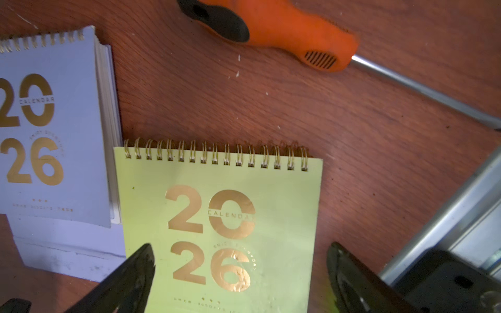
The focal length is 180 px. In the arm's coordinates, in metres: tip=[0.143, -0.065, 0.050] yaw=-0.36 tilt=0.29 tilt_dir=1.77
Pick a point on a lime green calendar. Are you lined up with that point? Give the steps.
Lime green calendar: at (223, 210)
Going straight down, the gripper lands at: (250, 222)
Offset right in the image ≈ -0.020 m
Offset up in the image ≈ 0.007 m
Image right, in the arm's axes = (cos(yaw), sin(yaw)) = (cos(-0.36), sin(-0.36)) = (0.936, -0.352)
Image up, in the arm's axes = (-sin(yaw), cos(yaw)) = (0.352, 0.936)
Move = offset right × image right + offset up × image up = -0.020 × (0.936, -0.352) + 0.007 × (0.352, 0.936) = (-0.016, 0.014) m
Target = tip + move = (0.143, -0.065) + (-0.016, 0.014) = (0.127, -0.051) m
Distance to move = √((-0.016)² + 0.014²) = 0.021 m
Lined up (within 0.02 m)? 0.021 ≥ 0.02, so no
